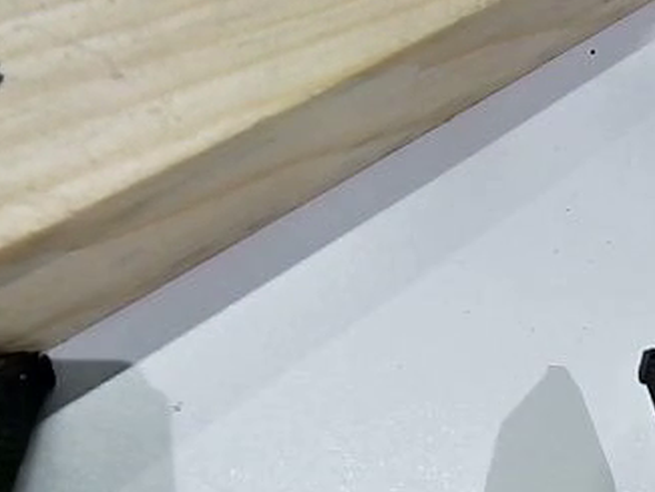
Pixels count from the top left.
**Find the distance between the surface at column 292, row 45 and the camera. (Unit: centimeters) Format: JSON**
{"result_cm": 10.9}

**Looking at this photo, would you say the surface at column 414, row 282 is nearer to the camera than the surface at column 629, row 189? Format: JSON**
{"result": true}

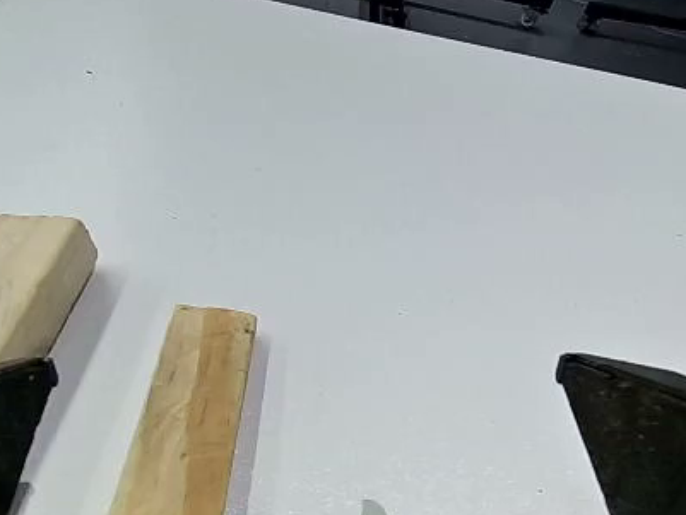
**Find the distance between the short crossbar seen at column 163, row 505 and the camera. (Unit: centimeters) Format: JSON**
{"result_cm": 10.6}

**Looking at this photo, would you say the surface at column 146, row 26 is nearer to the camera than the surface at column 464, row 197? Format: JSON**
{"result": false}

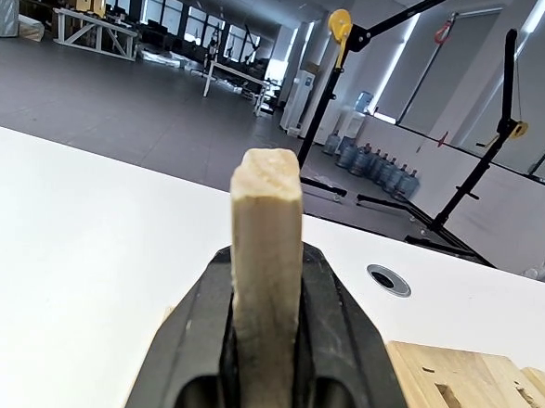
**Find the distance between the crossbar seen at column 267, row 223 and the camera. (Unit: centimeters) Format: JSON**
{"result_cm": 5.3}

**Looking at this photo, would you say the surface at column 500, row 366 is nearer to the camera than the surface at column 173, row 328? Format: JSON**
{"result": false}

